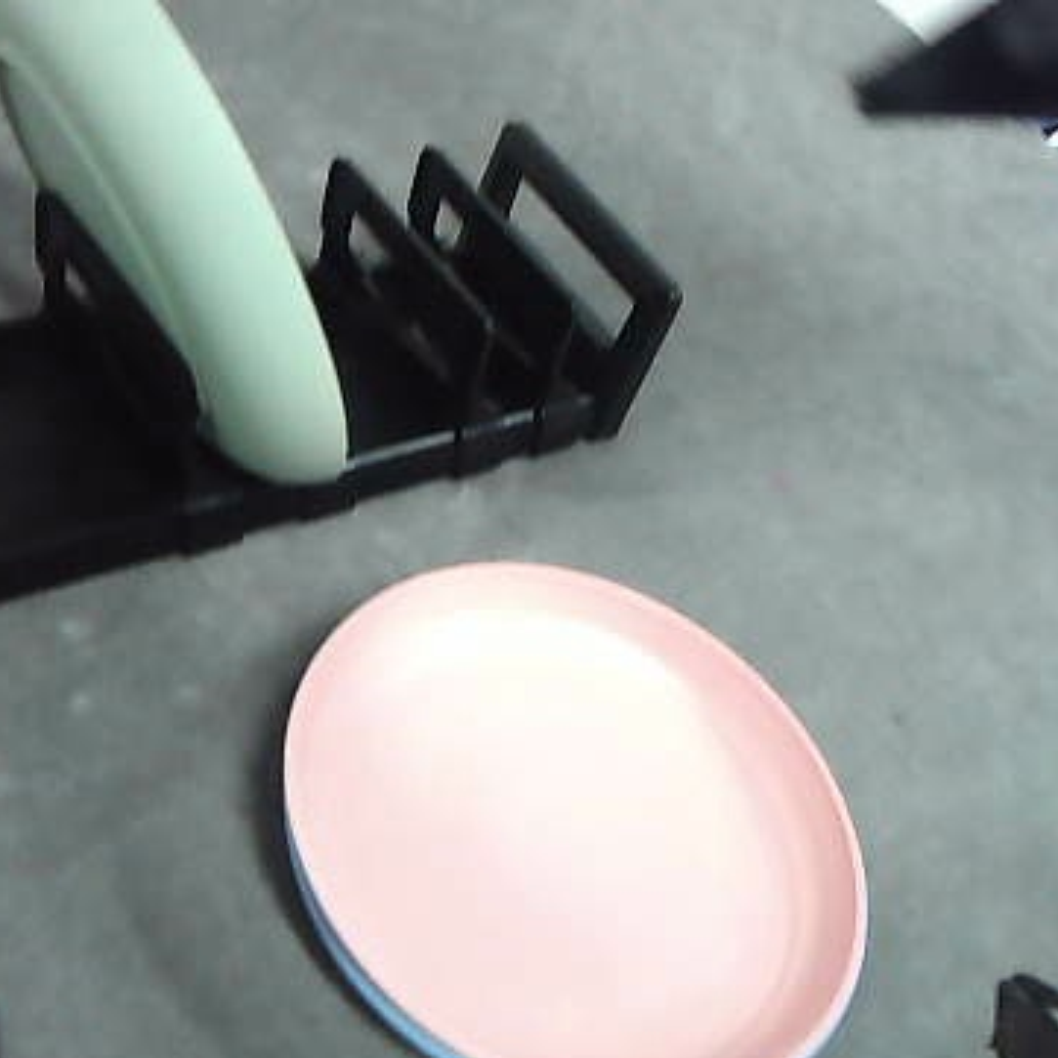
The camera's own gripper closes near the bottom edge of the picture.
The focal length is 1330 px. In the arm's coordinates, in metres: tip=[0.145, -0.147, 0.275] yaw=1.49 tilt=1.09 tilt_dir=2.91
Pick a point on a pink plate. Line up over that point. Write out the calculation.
Pink plate: at (572, 836)
Spot straight below the gripper: below the image
Error right in the image ≈ 0.093 m
Error up in the image ≈ 0.205 m
Image right, in the arm's axes = (cos(yaw), sin(yaw)) = (cos(1.49), sin(1.49)) = (0.081, 0.997)
Image up, in the arm's axes = (-sin(yaw), cos(yaw)) = (-0.997, 0.081)
Move = error right × image right + error up × image up = 0.093 × (0.081, 0.997) + 0.205 × (-0.997, 0.081) = (-0.197, 0.109) m
New position = tip + move = (0.145, -0.147) + (-0.197, 0.109) = (-0.052, -0.038) m
Distance to move = √((-0.197)² + 0.109²) = 0.225 m
Already lined up (within 0.02 m)? 0.225 ≥ 0.02, so no
